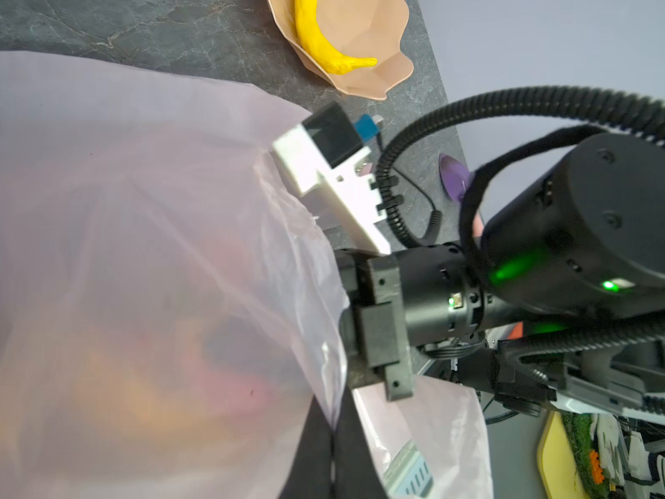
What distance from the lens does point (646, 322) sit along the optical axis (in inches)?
4.61

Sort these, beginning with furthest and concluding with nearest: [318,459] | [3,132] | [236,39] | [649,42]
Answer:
[649,42]
[236,39]
[3,132]
[318,459]

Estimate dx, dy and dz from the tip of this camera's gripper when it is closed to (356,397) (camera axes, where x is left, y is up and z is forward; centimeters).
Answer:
(-2.1, -5.4, 11.5)

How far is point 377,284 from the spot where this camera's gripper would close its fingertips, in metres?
0.055

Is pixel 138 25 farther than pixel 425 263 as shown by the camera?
Yes

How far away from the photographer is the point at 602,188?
0.091 m

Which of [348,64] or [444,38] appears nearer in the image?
[348,64]

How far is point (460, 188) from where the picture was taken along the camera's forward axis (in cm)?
54.6

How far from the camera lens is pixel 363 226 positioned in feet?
0.472

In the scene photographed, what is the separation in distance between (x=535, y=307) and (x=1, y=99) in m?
0.348

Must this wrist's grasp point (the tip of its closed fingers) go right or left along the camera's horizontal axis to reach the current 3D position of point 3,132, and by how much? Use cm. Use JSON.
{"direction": "left", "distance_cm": 22.5}

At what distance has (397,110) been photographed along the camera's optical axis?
1.593 feet

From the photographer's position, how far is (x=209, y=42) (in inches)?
11.62

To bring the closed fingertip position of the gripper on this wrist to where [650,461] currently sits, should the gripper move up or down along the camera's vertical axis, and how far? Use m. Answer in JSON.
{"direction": "down", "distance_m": 0.608}

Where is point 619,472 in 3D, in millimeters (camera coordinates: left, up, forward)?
(-743, -541, 756)

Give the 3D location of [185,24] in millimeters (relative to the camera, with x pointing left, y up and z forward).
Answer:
(152, 218, 282)

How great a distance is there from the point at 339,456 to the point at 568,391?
14.5 cm

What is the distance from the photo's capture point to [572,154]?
9.7cm

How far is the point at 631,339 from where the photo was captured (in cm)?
12.1

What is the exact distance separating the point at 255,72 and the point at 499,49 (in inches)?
19.08

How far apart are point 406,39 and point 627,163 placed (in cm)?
56.0

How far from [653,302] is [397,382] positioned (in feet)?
0.334

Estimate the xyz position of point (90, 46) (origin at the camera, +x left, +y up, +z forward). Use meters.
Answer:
(0.207, 0.162, 0.231)

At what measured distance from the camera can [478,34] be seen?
1.791ft

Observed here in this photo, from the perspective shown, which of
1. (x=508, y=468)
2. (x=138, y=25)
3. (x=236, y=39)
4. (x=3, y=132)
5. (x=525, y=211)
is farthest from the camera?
(x=508, y=468)

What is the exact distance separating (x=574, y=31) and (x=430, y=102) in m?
0.234

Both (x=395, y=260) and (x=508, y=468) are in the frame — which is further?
(x=508, y=468)
